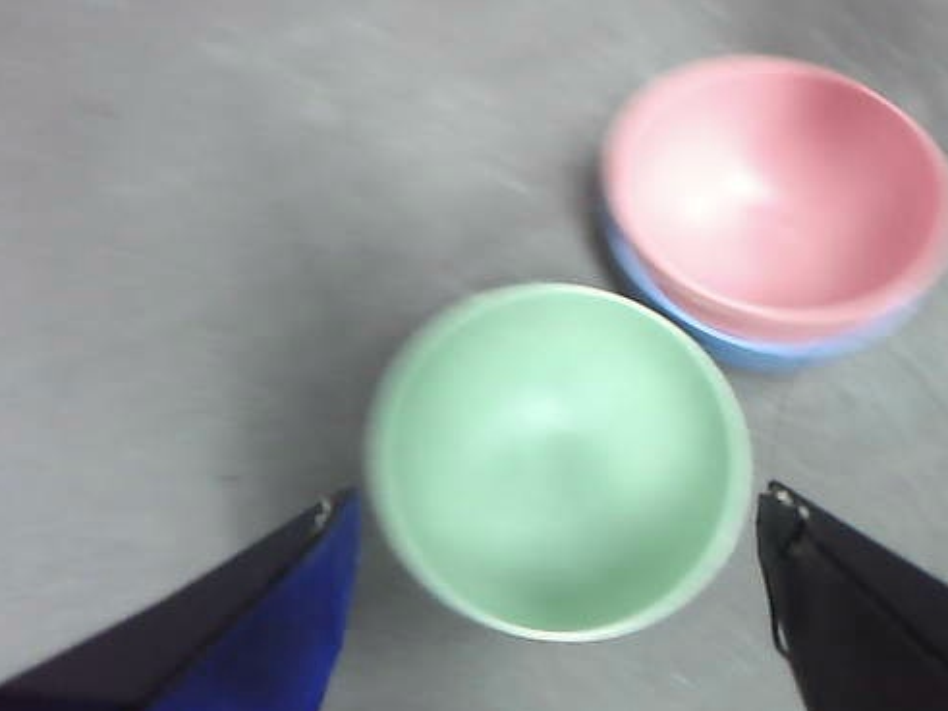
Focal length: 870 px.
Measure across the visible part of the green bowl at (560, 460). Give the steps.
Physical size ≈ 15.2 cm
Edges: (558, 284), (558, 640)
Size in pixels = 640 − 284 = 356 px
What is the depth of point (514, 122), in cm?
53.4
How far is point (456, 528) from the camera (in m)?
0.379
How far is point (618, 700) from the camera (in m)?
0.387
